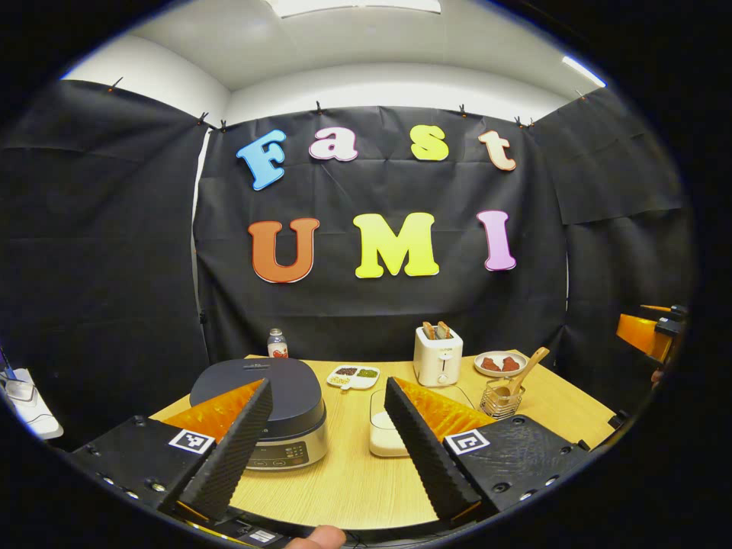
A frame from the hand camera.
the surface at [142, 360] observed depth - 58 cm
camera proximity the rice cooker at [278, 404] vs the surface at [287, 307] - The rice cooker at [278, 404]
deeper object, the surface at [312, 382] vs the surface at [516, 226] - The surface at [516, 226]
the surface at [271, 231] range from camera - 93 cm
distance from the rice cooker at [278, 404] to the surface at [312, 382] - 8 cm
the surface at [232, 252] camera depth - 92 cm
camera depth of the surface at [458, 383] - 60 cm
